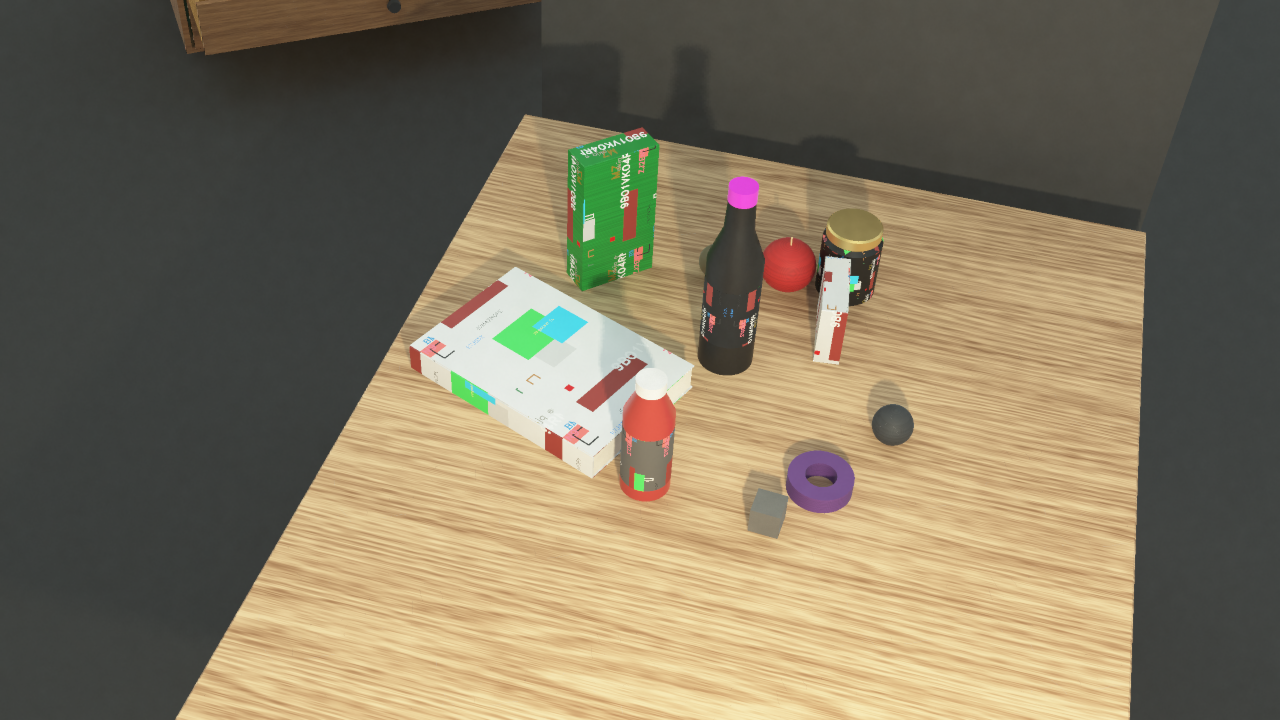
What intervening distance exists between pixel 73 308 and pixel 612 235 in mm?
1311

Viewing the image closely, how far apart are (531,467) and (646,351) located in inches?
7.26

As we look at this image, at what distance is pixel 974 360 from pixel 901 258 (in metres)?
0.182

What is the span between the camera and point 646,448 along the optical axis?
4.683 ft

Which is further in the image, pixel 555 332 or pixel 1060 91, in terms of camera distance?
pixel 1060 91

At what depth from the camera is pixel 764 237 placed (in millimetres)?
1789

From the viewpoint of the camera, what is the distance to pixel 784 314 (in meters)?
1.690

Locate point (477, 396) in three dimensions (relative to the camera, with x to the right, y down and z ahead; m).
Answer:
(-0.168, 0.038, 1.550)

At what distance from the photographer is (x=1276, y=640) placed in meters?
2.174

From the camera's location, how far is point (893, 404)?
1537mm

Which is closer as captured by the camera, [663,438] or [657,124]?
[663,438]

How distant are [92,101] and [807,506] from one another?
2112mm

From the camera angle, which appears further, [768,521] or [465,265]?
[465,265]

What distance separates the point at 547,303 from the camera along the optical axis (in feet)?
5.377

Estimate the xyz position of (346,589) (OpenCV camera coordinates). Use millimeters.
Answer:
(-271, 212, 1387)

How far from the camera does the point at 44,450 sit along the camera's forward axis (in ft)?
7.681

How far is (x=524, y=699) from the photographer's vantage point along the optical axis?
130.9 cm
